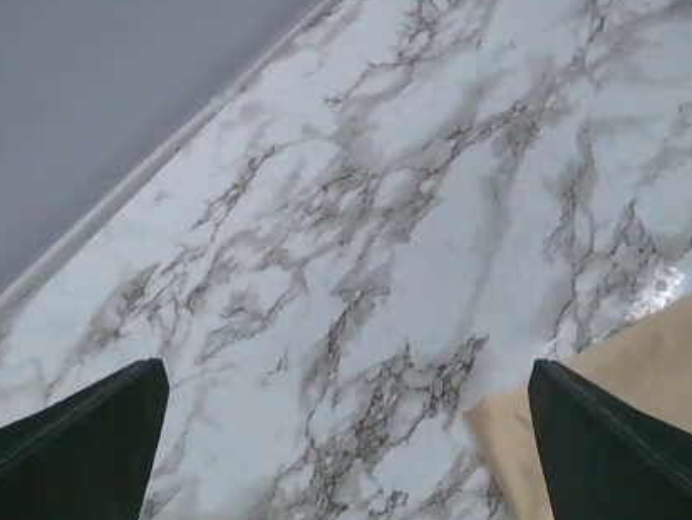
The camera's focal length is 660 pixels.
Query: depth from camera for the spot at pixel (69, 312)
Result: The camera is 553 mm from the spot at pixel (69, 312).
Query: Looking at this photo, is the spot at pixel (585, 101) or the spot at pixel (568, 458) farther from where the picture was taken?
Result: The spot at pixel (585, 101) is further.
Query: The spot at pixel (310, 294) is less than 240 mm from camera, true? Reply YES or NO.
Result: NO
Query: From the camera's point of view, is the spot at pixel (558, 0) more than 250 mm away? Reply YES or NO.
Result: YES
Query: Measure how far the spot at pixel (558, 0) and the spot at pixel (181, 423) are from each other.
Result: The distance is about 480 mm.
Query: I'd like the distance from the camera to the spot at pixel (24, 338).
Result: It's about 551 mm away.
